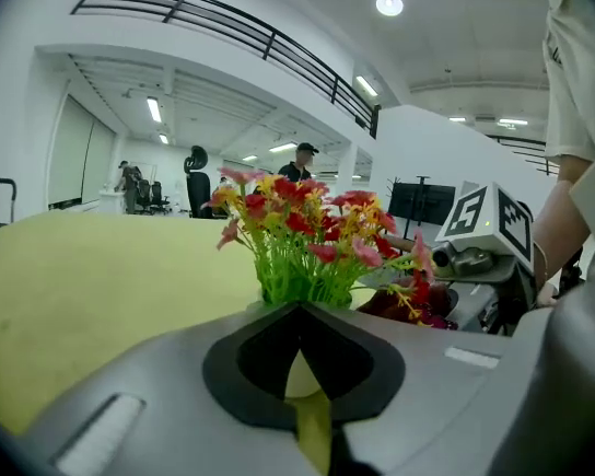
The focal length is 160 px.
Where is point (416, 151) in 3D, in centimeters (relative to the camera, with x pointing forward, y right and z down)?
(274.4, 251.7, -177.4)

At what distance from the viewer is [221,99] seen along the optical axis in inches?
88.86

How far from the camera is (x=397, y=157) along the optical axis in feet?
10.044

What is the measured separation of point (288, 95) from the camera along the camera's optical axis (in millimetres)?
1878

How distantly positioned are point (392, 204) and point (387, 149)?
141.2 cm

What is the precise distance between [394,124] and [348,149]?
4.791ft

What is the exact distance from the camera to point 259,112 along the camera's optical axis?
8.872ft

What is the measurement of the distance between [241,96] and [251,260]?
3.183 m

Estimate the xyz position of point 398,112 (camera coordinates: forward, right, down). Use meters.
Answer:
(2.920, 2.452, -2.972)

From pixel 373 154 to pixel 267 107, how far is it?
2.656m

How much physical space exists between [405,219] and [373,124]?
8.786 ft

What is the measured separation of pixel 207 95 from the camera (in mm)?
2133

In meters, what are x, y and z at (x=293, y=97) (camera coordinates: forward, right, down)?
(1.934, -0.061, -2.051)

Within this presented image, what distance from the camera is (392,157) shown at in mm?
3154

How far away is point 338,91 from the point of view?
2.607m

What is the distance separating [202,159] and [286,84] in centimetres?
189.9

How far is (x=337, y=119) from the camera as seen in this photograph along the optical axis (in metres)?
2.525

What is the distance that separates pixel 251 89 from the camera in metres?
1.713
